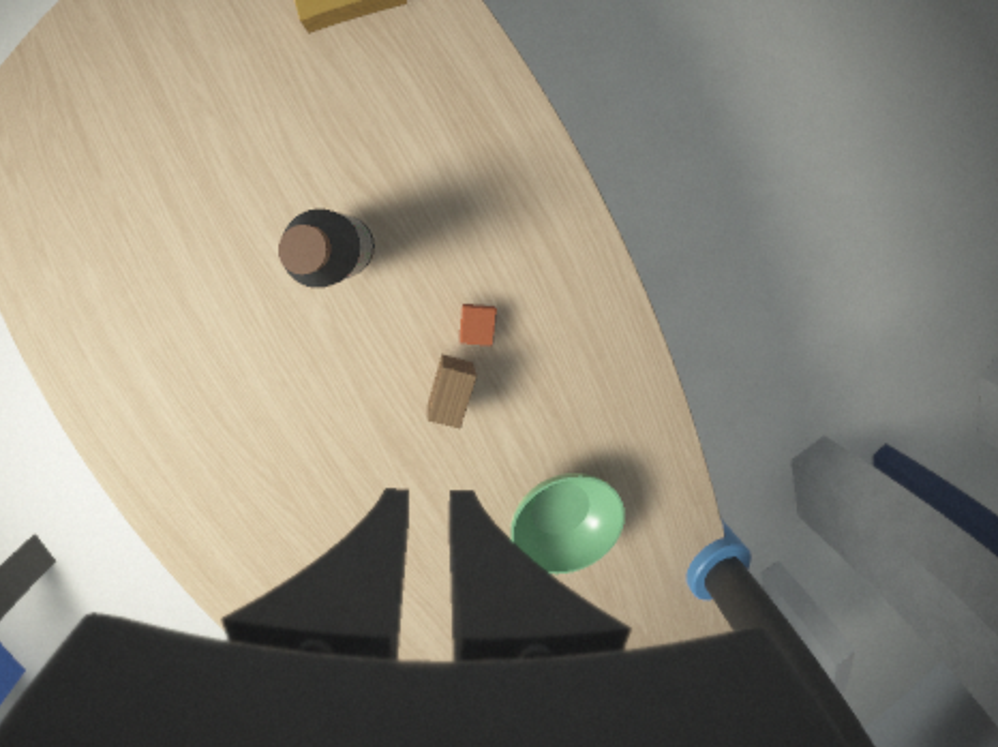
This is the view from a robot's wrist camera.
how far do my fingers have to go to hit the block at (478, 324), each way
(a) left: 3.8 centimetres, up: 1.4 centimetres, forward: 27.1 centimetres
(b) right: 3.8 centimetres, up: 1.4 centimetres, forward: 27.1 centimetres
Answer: b
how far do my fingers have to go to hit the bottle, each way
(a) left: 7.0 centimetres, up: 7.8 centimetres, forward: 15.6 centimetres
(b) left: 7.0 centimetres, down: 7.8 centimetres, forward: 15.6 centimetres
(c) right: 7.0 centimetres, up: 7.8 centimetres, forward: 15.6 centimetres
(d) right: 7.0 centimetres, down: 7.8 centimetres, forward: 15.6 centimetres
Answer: a
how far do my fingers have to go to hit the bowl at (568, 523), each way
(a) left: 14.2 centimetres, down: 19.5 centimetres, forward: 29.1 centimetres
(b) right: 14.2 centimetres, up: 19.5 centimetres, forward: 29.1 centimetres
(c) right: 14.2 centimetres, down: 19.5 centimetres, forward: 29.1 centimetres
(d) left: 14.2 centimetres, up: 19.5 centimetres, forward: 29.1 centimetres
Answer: c
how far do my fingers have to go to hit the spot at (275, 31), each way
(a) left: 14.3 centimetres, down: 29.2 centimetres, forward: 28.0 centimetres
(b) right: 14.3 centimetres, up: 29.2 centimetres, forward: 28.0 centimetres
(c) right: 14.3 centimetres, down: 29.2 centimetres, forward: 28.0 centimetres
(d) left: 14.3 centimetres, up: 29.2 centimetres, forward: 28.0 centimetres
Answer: d
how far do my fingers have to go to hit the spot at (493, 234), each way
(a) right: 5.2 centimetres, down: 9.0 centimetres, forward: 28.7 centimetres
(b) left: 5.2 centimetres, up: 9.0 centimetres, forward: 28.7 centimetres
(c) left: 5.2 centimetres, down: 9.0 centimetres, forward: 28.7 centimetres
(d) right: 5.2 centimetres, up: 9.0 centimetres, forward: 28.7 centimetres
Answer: d
